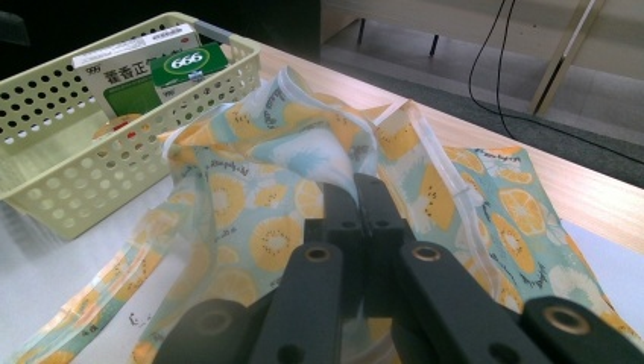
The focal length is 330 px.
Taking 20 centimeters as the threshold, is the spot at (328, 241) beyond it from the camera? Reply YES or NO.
NO
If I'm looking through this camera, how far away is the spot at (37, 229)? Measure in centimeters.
33.8
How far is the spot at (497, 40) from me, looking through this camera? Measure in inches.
49.8
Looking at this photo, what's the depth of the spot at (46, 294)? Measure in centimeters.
29.0
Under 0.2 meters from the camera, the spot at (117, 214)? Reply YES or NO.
NO
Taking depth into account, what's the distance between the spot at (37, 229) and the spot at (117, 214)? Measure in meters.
0.082
